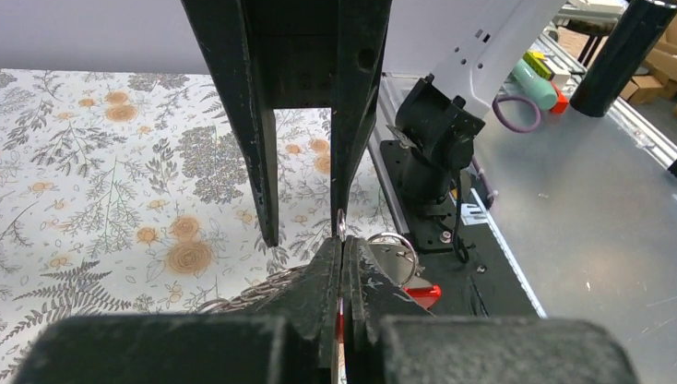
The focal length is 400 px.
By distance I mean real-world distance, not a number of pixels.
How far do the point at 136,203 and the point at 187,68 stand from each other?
1.024ft

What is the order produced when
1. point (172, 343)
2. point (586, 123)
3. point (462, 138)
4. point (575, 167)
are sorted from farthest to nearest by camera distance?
point (586, 123) → point (575, 167) → point (462, 138) → point (172, 343)

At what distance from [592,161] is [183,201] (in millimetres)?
625

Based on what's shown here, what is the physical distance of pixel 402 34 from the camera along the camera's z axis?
70.6 cm

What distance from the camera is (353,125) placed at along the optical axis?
162 millimetres

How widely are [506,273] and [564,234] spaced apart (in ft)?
0.412

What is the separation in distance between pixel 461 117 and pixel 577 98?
0.487 meters

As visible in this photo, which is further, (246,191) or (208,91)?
(208,91)

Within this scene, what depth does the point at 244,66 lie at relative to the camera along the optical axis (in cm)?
15.1

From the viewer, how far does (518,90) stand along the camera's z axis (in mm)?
768

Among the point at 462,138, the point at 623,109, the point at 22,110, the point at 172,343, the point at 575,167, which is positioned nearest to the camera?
the point at 172,343

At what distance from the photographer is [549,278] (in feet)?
1.486

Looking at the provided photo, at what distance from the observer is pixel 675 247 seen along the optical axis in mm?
514

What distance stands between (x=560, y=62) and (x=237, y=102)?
0.944m

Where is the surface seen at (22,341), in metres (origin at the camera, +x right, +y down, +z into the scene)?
(-0.267, 0.126, 0.341)

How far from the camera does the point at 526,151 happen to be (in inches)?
24.77

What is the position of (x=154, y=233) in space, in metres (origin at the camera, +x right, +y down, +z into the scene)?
(-0.199, 0.044, 0.434)

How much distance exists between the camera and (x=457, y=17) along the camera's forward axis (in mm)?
703

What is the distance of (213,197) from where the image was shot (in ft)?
1.581

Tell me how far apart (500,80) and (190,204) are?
1.206 feet

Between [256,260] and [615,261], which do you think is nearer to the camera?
[256,260]

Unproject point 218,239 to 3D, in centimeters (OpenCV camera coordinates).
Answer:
(-13.2, 5.2, 43.9)

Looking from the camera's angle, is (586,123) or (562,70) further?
(562,70)
